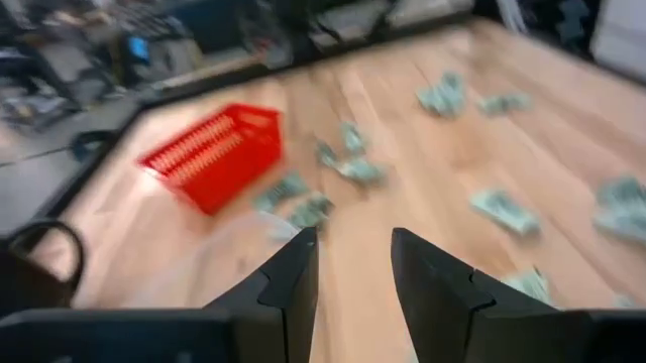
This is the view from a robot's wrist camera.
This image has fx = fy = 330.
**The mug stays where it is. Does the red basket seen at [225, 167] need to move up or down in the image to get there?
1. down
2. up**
1

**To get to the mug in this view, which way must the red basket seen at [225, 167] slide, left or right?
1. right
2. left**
2

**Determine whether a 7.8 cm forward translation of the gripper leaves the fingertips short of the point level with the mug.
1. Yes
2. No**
1

